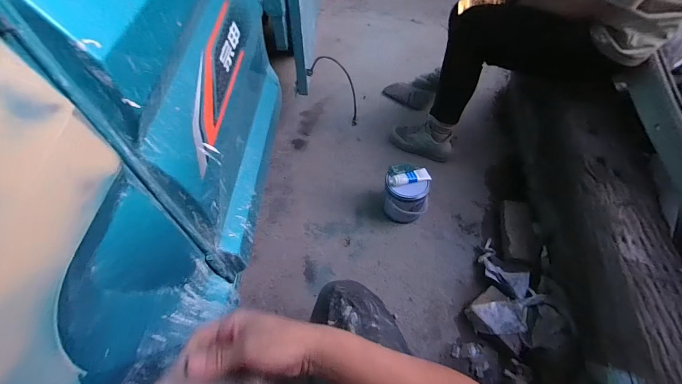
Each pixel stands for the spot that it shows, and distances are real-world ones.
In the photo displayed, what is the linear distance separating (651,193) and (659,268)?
0.247 m

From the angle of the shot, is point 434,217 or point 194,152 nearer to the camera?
point 194,152

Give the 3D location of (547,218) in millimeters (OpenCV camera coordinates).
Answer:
(706, 92, 1095)

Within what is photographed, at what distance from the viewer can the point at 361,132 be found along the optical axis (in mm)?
1540

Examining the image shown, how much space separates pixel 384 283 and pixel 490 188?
0.613 m

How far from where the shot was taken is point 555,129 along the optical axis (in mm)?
1197

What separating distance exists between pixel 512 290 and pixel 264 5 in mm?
1225

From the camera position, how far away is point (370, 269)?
1112mm

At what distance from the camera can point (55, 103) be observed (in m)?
0.292

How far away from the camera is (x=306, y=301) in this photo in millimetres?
1052

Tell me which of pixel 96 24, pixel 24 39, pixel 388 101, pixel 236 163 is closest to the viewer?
pixel 24 39

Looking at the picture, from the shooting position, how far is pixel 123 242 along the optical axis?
0.406 meters

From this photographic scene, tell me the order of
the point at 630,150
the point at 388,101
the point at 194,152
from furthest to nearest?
the point at 388,101 → the point at 630,150 → the point at 194,152

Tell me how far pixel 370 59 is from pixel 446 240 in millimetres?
1224

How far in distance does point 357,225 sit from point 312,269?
24.0 cm

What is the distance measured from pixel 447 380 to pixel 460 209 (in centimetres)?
95.0

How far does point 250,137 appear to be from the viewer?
865mm

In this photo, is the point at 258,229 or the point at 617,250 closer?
the point at 617,250

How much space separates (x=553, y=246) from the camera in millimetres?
1010

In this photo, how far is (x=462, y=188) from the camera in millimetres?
1333

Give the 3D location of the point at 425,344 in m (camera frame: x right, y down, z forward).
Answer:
(0.256, 0.465, 0.974)

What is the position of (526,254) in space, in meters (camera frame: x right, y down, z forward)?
(0.615, 0.209, 1.062)

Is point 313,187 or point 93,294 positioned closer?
point 93,294
